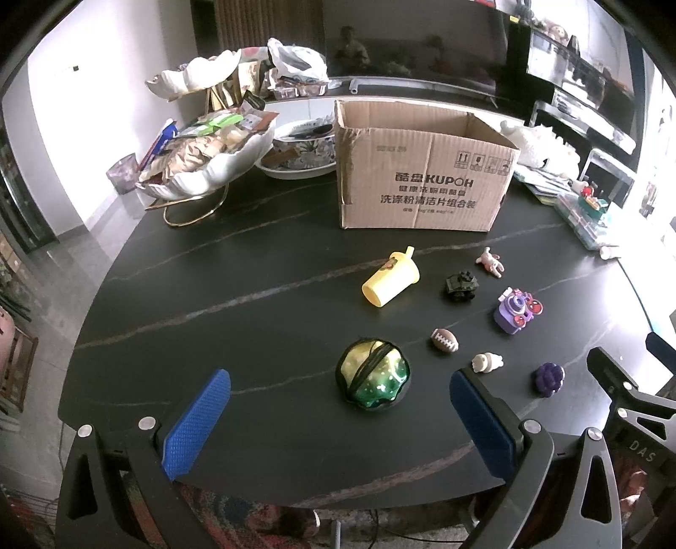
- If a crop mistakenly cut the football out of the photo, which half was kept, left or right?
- Left
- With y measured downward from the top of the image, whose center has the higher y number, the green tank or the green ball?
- The green ball
